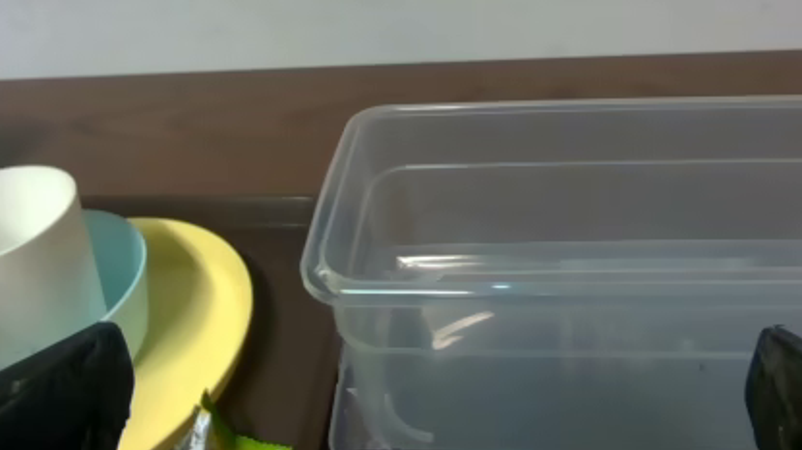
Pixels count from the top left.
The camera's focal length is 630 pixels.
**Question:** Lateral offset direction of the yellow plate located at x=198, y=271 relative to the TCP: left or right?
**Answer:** Left

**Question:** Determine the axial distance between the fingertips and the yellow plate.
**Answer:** 21.7 centimetres

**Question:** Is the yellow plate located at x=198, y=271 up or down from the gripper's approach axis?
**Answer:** Down

